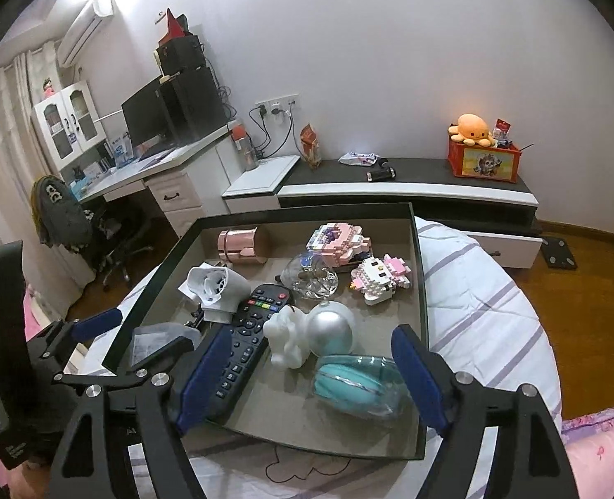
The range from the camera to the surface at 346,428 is 0.15 m.
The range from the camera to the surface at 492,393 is 0.06 m.
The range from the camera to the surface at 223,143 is 1.20 m.
